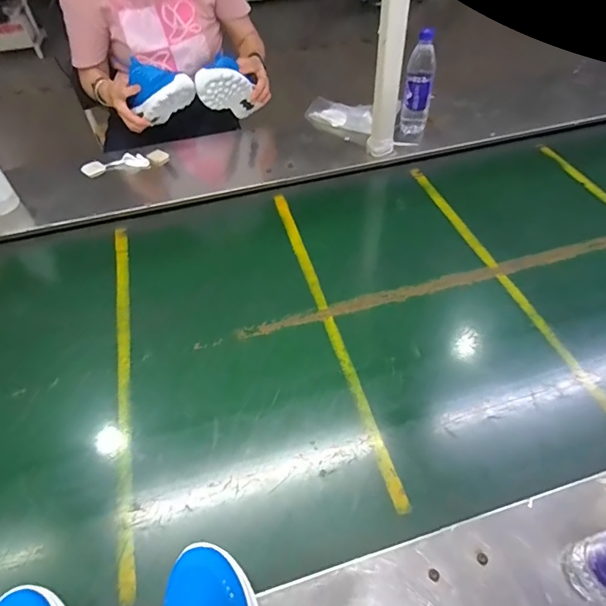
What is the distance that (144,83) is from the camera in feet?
3.210

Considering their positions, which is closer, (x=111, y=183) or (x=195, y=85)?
(x=195, y=85)

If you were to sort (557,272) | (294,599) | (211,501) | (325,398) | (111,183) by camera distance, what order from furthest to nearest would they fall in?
1. (111,183)
2. (557,272)
3. (325,398)
4. (211,501)
5. (294,599)

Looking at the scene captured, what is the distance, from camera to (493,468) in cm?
59.2

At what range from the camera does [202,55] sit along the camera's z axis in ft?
3.833

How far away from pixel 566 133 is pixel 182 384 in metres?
1.087

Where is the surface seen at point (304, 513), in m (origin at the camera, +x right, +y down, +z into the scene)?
(0.003, 0.271, 0.564)

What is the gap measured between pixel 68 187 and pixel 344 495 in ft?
2.982

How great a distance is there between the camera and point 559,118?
1.109 metres

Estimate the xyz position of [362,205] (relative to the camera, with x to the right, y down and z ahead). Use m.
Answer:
(0.152, -0.246, 1.108)

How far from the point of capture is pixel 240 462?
0.613 m

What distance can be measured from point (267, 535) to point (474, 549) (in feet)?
0.814

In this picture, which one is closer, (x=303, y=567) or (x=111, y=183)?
(x=303, y=567)

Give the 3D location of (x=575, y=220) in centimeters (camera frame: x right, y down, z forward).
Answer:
(61.7, -18.8, 99.2)

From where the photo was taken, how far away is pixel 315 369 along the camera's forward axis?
27.48 inches

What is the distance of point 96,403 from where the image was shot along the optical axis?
67.3cm

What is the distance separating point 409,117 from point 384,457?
850 mm

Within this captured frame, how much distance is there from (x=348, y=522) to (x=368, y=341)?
283mm

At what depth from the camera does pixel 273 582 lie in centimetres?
50.0

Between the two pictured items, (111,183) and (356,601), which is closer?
(356,601)

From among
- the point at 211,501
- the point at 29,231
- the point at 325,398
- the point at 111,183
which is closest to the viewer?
the point at 211,501

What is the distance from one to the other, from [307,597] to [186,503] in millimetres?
194

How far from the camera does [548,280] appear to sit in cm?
80.9
